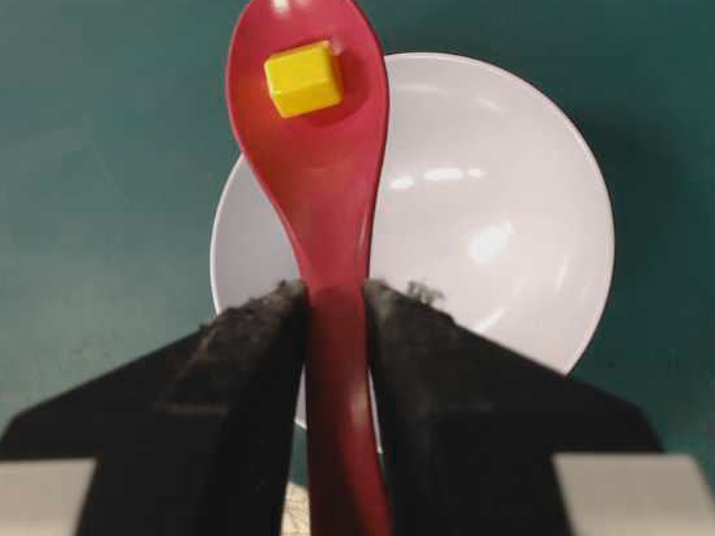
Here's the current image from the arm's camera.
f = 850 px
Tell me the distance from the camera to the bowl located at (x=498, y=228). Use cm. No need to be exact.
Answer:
about 36 cm
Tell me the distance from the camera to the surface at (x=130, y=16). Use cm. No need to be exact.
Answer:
about 45 cm
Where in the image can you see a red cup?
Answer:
red cup not found
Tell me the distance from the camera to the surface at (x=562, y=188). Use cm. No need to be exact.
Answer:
about 32 cm
